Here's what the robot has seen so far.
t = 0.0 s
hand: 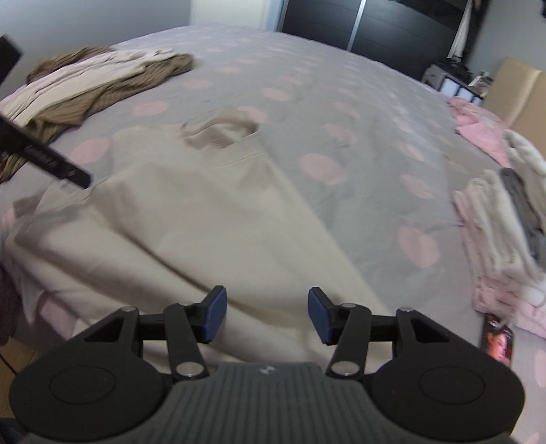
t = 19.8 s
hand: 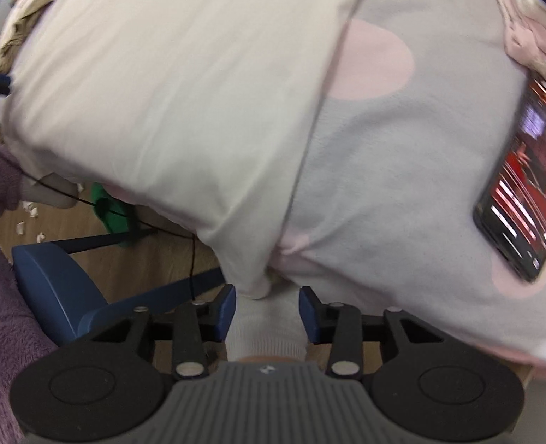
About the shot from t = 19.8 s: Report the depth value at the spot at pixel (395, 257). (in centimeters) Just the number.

15.0

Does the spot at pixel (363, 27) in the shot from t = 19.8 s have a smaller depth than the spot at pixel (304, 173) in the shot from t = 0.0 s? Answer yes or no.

Yes.

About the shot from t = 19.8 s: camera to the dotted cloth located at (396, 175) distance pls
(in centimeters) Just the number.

15.1

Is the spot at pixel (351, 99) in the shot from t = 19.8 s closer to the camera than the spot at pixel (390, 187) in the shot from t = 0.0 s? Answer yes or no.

Yes.

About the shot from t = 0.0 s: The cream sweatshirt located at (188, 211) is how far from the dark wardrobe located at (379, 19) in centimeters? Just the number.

251.0

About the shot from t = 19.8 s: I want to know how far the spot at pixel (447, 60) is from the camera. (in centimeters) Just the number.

14.5

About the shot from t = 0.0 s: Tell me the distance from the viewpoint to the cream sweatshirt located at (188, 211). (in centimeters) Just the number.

22.4

